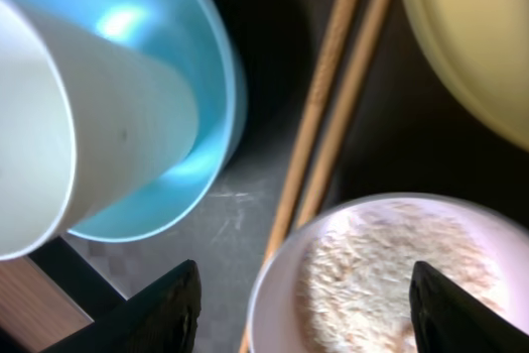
Query: What's the sideways correction so the jaws line up with the yellow plate at pixel [524, 46]?
Result: right 9.4cm
Query: The yellow plate at pixel [524, 46]: how far in front of the fingers, along the direction the hand points?
Result: about 7.5cm
